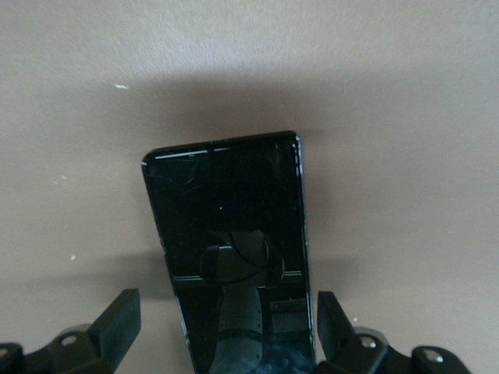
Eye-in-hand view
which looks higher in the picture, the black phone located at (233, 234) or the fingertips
The black phone located at (233, 234).
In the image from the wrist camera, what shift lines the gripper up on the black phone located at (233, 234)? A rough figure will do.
0 cm right and 4 cm up.
